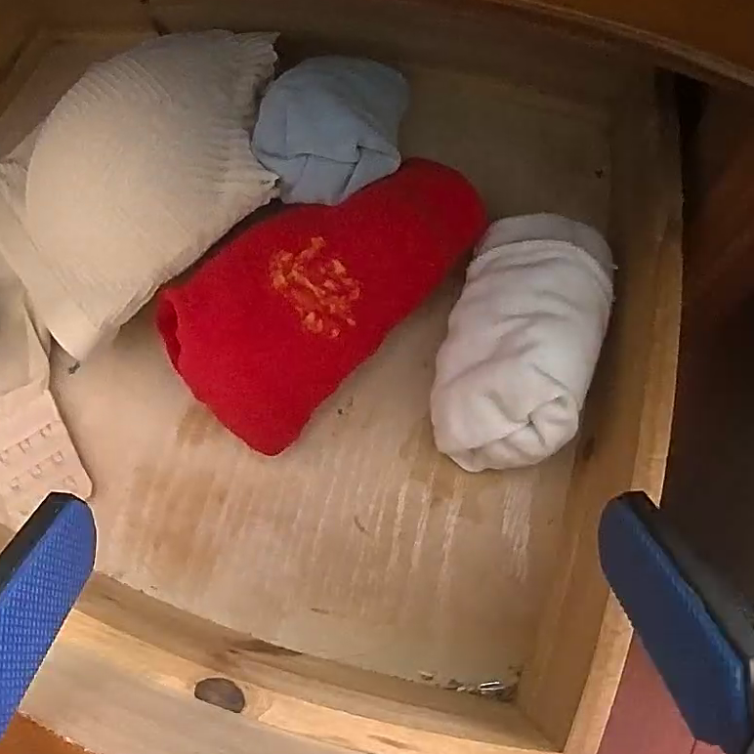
- Would the white roll at [522, 343] have a bigger row number than the cream ribbed bra at [136, 187] in an image array where row 0 is the top?
- yes
- Dragging the mouse pointer from the cream ribbed bra at [136, 187] to the grey-blue knotted roll at [332, 128] in this image, which way would it move, right or left?
- right
- To shift a digital zoom from framing the white roll at [522, 343] to framing the grey-blue knotted roll at [332, 128], which horizontal direction must the view pan in the image, left or right?
- left
- To crop this photo so the cream ribbed bra at [136, 187] stays in but the white roll at [522, 343] is cut off, which side should I trim from, right or left?
- right
